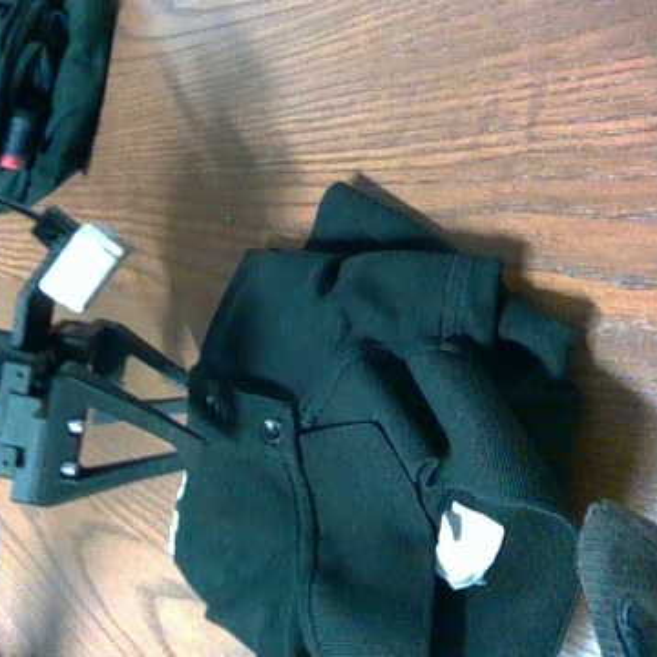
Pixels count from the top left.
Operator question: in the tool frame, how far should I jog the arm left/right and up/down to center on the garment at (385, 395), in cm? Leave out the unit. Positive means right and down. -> [4.1, 6.2]
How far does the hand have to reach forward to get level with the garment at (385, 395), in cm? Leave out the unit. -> 14.8
